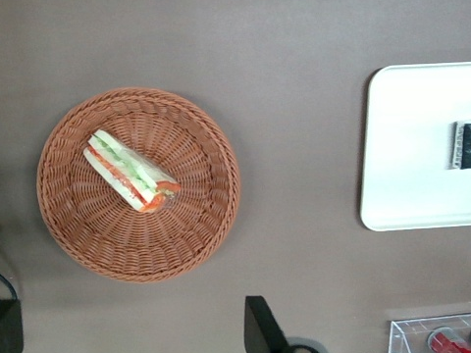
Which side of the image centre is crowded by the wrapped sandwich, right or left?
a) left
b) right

a)

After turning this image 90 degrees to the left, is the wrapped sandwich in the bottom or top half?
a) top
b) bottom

b)

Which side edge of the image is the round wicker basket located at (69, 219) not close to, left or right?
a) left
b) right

b)

